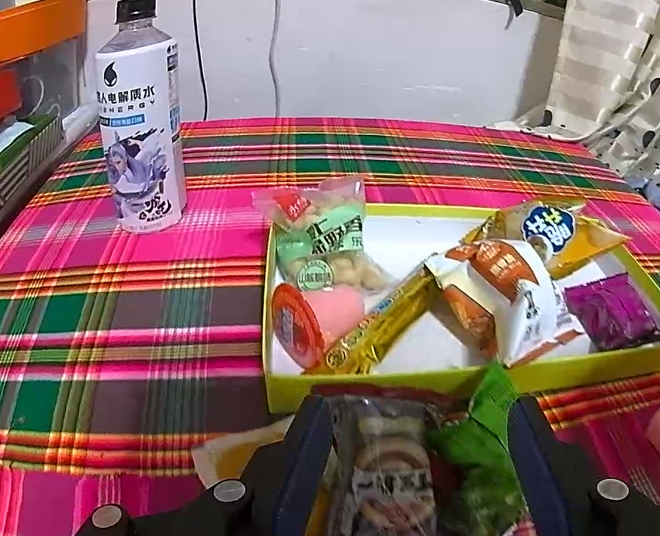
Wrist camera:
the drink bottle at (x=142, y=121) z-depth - 28 cm
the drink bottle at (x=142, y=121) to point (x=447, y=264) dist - 23 cm
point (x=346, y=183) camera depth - 28 cm
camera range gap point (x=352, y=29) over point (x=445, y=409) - 48 cm
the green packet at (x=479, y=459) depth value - 16 cm
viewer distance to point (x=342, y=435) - 18 cm
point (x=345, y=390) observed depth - 19 cm
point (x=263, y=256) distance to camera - 32 cm
